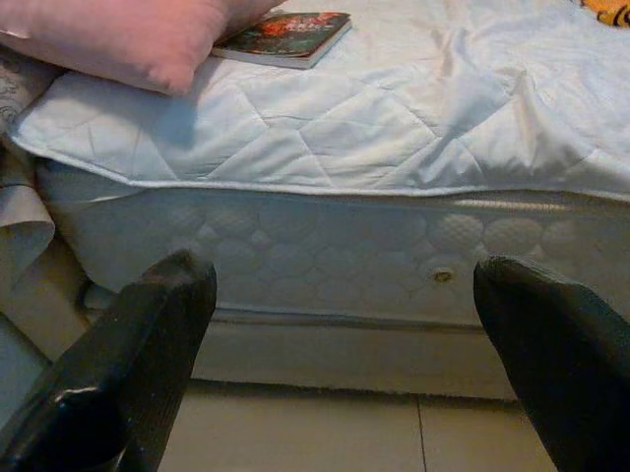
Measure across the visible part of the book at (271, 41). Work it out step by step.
Real size ≈ 17.7 cm
Endpoints: (218, 43), (337, 39)
Size in the image = √((337 - 218)² + (43 - 39)²) = 119 px
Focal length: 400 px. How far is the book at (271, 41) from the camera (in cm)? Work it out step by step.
Depth = focal length × real size / size in the image = 400 × 17.7 / 119 = 59.5 cm
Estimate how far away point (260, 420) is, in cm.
77.5
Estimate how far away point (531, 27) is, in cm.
68.4
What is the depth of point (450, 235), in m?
0.496
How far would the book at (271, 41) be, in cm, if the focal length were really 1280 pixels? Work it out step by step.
Depth = focal length × real size / size in the image = 1280 × 17.7 / 119 = 190.4 cm
